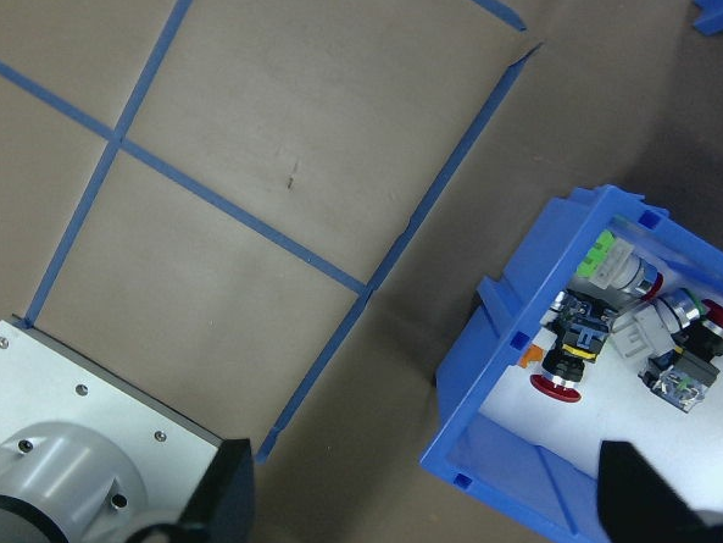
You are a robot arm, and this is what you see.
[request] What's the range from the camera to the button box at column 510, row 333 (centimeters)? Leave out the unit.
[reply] 33
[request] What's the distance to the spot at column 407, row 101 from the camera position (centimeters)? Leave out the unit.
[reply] 43
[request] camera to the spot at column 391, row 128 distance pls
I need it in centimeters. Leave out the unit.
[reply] 44
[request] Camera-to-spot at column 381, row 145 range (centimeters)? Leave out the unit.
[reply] 44
